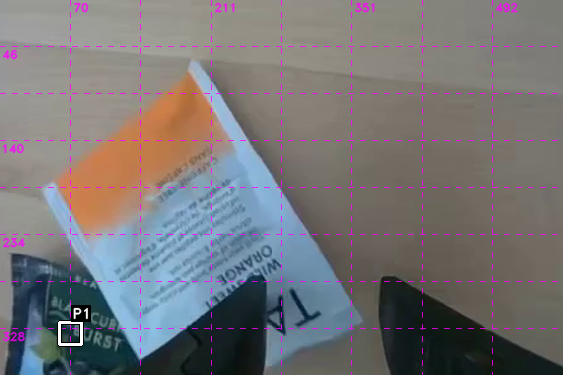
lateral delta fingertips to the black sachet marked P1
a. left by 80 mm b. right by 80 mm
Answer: a
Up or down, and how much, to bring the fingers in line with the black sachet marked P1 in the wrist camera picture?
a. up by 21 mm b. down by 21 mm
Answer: b
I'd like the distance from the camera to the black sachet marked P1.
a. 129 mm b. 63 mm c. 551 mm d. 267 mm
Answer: a
